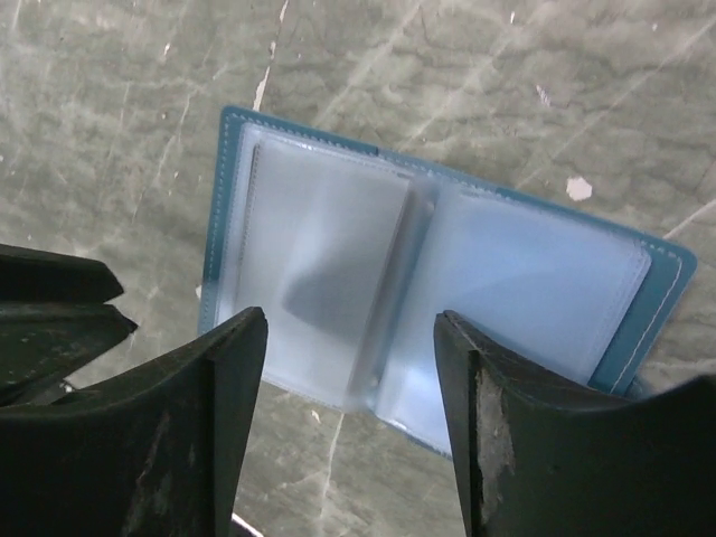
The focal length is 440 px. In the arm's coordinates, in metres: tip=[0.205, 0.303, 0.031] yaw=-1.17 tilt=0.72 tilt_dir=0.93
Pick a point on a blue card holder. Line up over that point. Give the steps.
Blue card holder: pixel (354, 239)
Spot straight below the gripper: (365, 308)
Offset right in the picture ≈ -0.004 m
Offset up in the picture ≈ 0.024 m
Picture right, in the arm's axes = (cos(yaw), sin(yaw)) = (cos(-1.17), sin(-1.17)) = (0.390, -0.921)
Picture up, in the arm's axes = (-sin(yaw), cos(yaw)) = (0.921, 0.390)
Move = offset right * picture right + offset up * picture up = -0.004 * (0.390, -0.921) + 0.024 * (0.921, 0.390) = (0.021, 0.013) m
Target = tip + move = (0.205, 0.303) + (0.021, 0.013) = (0.226, 0.316) m
Length of the move = sqrt(0.021^2 + 0.013^2) = 0.025 m
Lined up before the move (within 0.02 m)? 0.025 >= 0.02, so no
